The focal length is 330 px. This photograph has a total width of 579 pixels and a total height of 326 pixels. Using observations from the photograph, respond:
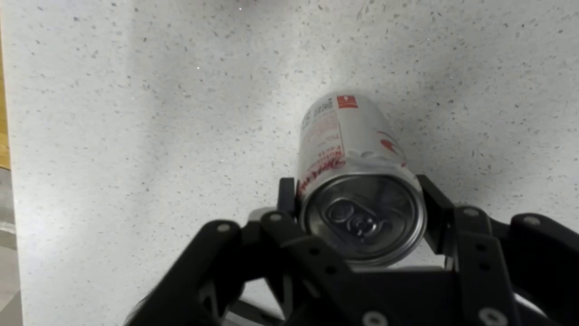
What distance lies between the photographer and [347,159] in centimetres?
14.5

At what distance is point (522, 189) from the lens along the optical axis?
25.5 centimetres

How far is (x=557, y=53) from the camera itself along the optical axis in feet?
0.663

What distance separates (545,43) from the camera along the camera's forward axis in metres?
0.200

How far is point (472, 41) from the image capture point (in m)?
0.202

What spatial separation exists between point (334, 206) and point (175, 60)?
148mm

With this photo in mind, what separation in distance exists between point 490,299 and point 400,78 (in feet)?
0.551

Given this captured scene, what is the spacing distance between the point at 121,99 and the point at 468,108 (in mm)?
241

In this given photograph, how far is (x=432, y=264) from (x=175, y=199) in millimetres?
239

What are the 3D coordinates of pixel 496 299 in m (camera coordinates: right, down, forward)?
(0.045, 0.031, 0.073)

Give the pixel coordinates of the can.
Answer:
(352, 141)

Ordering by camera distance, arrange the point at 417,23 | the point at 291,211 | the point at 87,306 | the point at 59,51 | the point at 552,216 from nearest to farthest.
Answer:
the point at 291,211
the point at 417,23
the point at 59,51
the point at 552,216
the point at 87,306

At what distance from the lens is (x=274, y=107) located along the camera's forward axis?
0.232 metres

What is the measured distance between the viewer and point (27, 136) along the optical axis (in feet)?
0.841

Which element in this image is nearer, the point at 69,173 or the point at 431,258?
the point at 69,173

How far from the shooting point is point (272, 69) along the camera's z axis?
218 millimetres

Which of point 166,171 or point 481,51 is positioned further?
point 166,171

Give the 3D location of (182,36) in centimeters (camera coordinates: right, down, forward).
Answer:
(-7.0, -7.8, 21.0)
